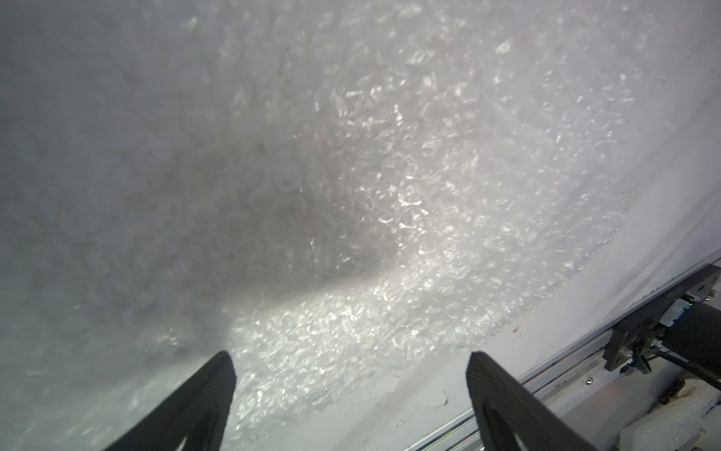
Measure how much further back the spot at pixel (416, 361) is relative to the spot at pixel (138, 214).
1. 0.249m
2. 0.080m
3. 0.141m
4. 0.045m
2.
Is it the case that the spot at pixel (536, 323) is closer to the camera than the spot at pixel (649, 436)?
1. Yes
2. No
1.
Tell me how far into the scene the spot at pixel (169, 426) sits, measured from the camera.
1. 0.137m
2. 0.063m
2.
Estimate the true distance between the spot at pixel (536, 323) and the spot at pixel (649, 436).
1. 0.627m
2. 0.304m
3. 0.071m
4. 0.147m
1.
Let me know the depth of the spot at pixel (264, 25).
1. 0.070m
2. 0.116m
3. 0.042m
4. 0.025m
1.
